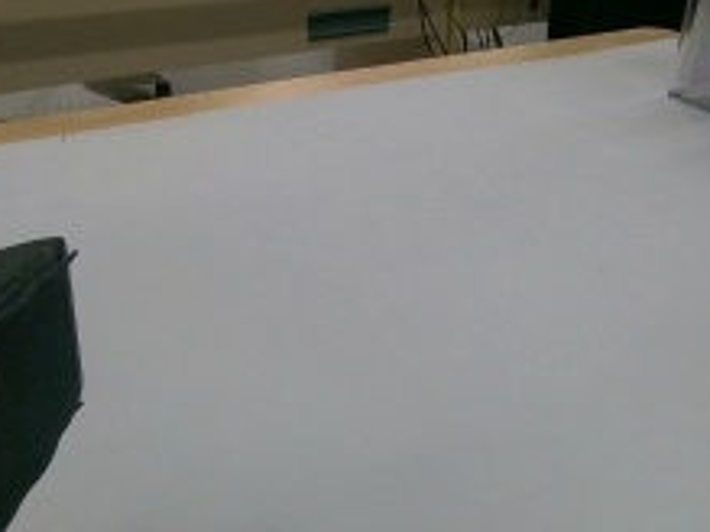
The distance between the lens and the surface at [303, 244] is 30 cm.
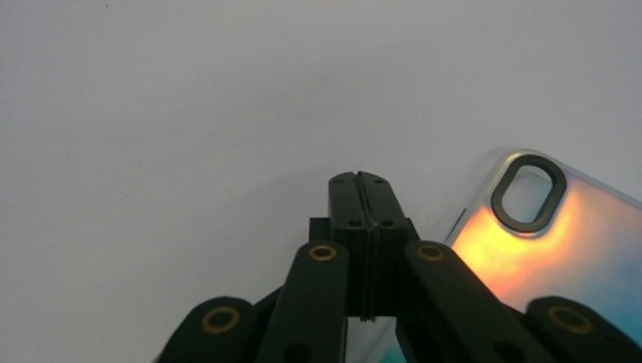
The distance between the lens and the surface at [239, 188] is 13 cm.
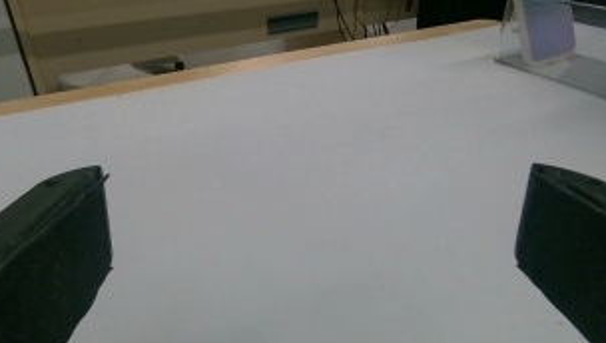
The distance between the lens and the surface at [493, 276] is 21 cm.
